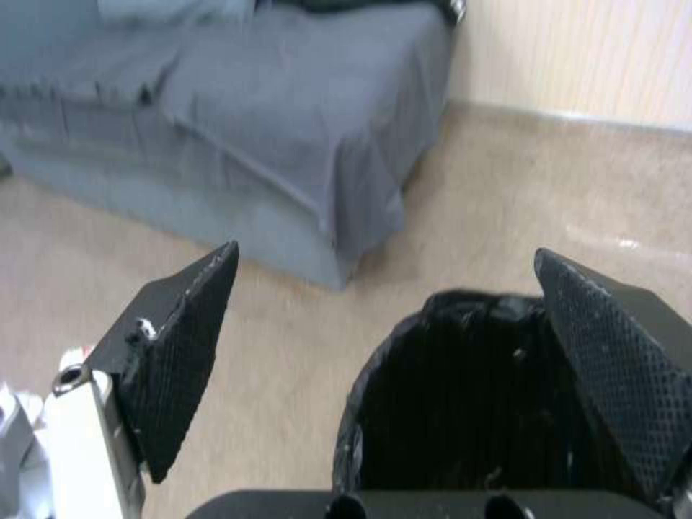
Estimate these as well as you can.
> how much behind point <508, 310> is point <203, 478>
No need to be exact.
22 cm
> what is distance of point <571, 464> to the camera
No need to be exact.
31 cm
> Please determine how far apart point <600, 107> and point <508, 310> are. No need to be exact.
95 cm
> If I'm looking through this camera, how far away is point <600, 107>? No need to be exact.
98 cm
